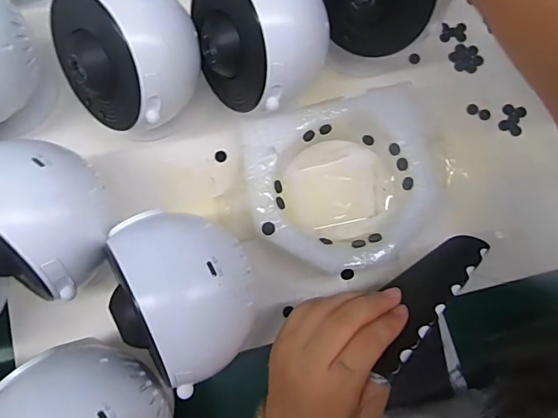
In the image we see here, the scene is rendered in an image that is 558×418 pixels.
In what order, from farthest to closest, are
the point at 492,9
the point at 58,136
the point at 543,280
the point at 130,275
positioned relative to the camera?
the point at 58,136
the point at 543,280
the point at 492,9
the point at 130,275

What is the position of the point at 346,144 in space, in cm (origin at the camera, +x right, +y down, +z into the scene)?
(5.9, -5.6, 38.0)

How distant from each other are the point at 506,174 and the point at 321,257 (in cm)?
19.1

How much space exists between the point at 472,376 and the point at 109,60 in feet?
1.16

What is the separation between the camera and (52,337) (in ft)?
1.21

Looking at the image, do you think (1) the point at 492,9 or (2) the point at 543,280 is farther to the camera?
(2) the point at 543,280

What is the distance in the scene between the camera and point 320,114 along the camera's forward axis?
345 millimetres

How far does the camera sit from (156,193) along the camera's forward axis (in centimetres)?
36.9

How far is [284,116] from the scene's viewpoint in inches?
13.78

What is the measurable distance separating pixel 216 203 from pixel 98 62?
0.454 feet

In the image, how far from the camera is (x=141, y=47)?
0.28m

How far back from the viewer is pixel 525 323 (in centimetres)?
32.9

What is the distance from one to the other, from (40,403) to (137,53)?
211mm

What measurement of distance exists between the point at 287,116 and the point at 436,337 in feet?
0.70

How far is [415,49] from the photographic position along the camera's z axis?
40.3 cm

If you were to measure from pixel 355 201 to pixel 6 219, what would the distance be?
0.839ft

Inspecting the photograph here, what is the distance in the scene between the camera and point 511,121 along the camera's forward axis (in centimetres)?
38.6

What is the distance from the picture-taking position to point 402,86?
35.7cm

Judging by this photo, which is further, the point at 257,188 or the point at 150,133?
the point at 150,133

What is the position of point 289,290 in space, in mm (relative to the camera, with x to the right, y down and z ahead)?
(8, 66, 353)

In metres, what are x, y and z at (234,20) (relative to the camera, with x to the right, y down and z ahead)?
(-0.030, -0.126, 0.289)

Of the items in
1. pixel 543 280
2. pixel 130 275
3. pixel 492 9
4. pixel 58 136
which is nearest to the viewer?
pixel 130 275

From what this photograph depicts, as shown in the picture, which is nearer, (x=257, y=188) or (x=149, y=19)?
(x=149, y=19)
